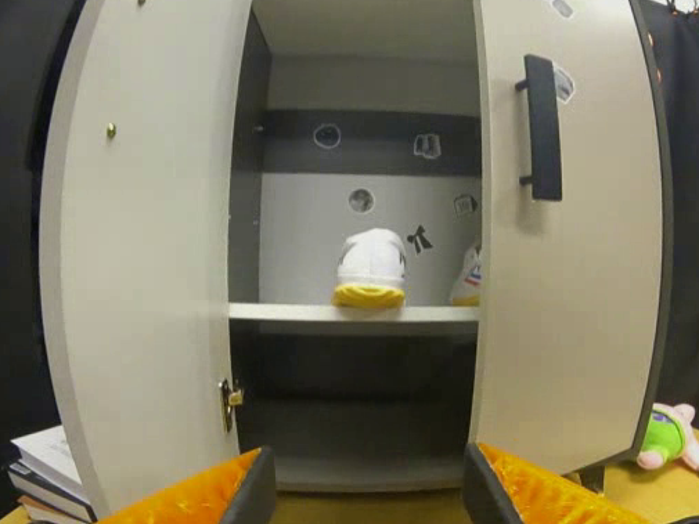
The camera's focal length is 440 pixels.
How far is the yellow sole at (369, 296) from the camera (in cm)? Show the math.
Real span ≈ 6.4 cm
Endpoints: (332, 296), (404, 296)
Span in pixels = 404 - 332 = 72 px
Distance from the camera = focal length · real span / span in pixels = 440 · 6.4 / 72 = 39.1 cm
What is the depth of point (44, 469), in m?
0.381
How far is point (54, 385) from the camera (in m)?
0.161
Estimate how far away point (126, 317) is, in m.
0.221
